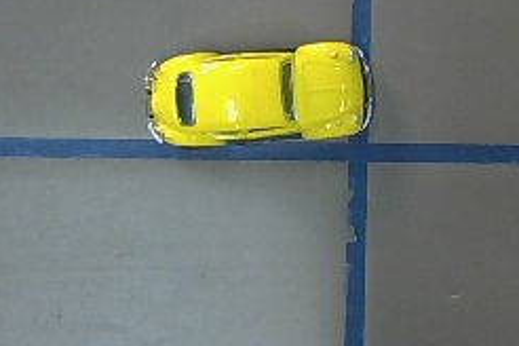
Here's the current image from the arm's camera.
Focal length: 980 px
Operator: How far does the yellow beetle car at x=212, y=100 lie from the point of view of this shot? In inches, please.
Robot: 18.3
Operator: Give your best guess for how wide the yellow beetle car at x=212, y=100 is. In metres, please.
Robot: 0.043
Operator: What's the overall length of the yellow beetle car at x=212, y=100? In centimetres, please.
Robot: 11.1
